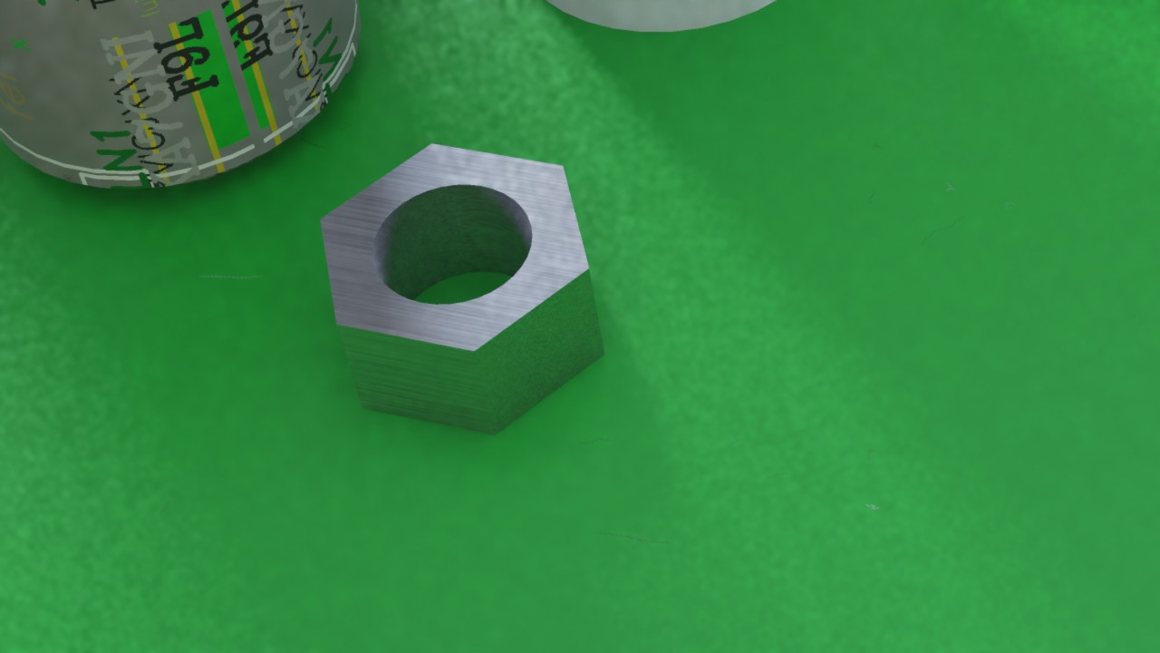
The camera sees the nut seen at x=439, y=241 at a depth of 15.1 in.
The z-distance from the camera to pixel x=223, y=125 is 15.7 in.
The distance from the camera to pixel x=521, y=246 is 15.0 in.
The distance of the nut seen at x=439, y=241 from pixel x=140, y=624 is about 3.0 in.
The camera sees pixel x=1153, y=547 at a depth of 13.4 in.
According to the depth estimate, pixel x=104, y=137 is 15.6 in from the camera.
